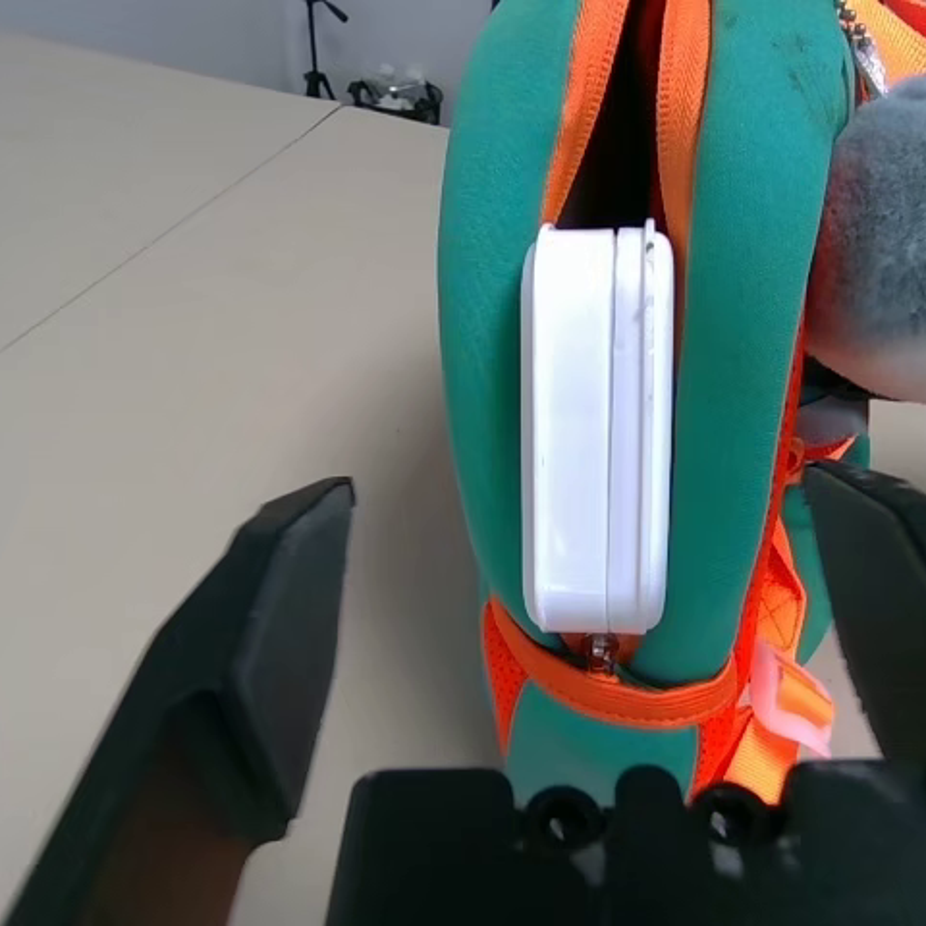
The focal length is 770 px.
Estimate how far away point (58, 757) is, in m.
0.26
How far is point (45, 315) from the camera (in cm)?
43.9
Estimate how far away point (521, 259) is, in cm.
16.5
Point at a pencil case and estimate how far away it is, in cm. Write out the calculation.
Pixel: (600, 415)
Endpoints: (521, 435), (672, 435)
Size in pixels = 672 - 521 = 151 px
Actual size ~ 3.0 cm
Distance = focal length * actual size / size in pixels = 770 * 3.0 / 151 = 15.3 cm
